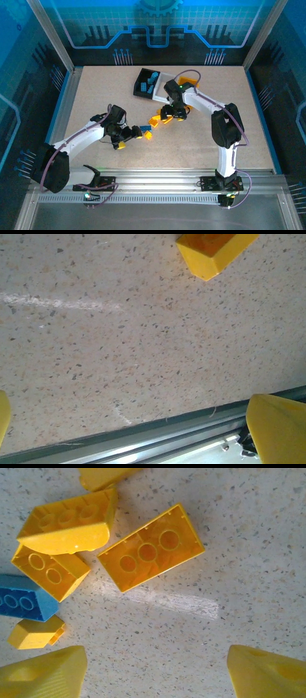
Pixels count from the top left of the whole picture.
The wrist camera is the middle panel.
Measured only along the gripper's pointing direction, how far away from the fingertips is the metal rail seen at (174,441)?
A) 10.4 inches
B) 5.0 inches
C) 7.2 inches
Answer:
B
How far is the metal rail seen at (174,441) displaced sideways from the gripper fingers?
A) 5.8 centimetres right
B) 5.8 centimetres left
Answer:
A
